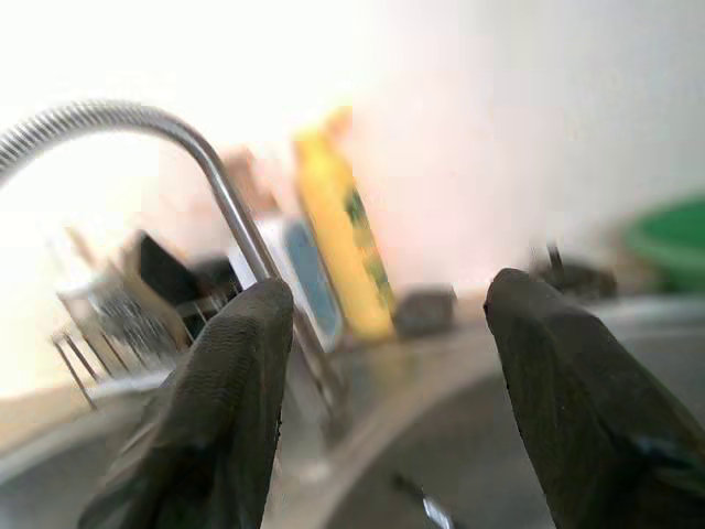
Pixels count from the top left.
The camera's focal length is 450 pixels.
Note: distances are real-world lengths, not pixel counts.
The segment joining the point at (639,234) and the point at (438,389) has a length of 8.3 in.
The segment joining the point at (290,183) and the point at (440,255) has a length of 6.2 in.
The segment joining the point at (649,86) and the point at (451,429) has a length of 12.0 in.
